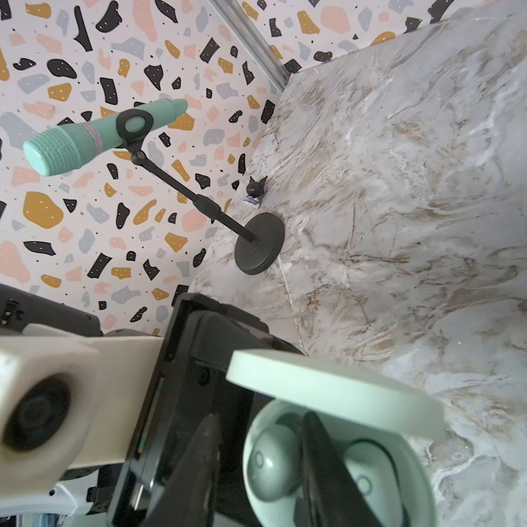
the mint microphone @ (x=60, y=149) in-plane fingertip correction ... 8.2 inches to the left / 1.8 inches up
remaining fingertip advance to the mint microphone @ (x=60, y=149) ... 10.7 inches
